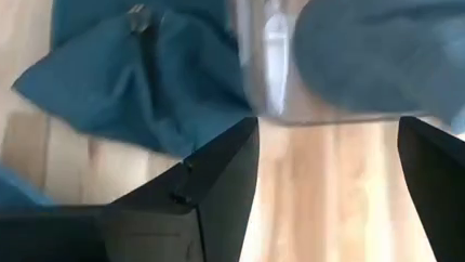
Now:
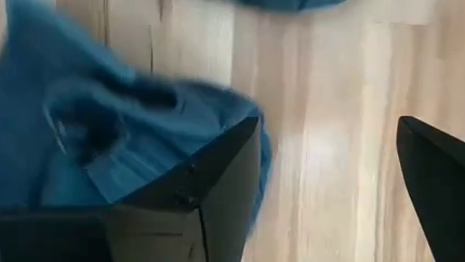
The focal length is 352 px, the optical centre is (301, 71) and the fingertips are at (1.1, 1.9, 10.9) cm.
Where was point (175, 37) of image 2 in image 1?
[102, 174]
